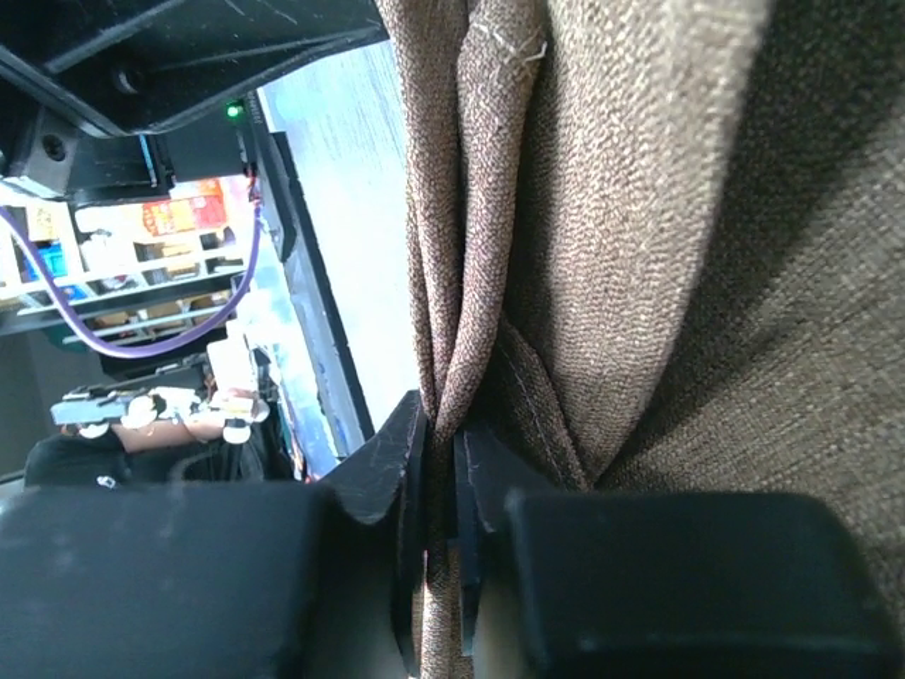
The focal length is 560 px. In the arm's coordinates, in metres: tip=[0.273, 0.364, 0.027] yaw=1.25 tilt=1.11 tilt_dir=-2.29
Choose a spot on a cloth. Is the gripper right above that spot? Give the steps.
Cloth: at (658, 184)
Going straight down, the gripper lands at: (493, 390)
Error right in the image ≈ 0.054 m
Error up in the image ≈ 0.071 m
Image right, in the arm's axes = (cos(yaw), sin(yaw)) = (cos(1.25), sin(1.25)) = (0.315, 0.949)
Image up, in the arm's axes = (-sin(yaw), cos(yaw)) = (-0.949, 0.315)
Move = error right × image right + error up × image up = 0.054 × (0.315, 0.949) + 0.071 × (-0.949, 0.315) = (-0.050, 0.074) m
Goal = tip + move = (0.273, 0.364) + (-0.050, 0.074) = (0.223, 0.438) m
Distance to move = √((-0.050)² + 0.074²) = 0.089 m
Lined up (within 0.02 m)? 0.089 ≥ 0.02, so no
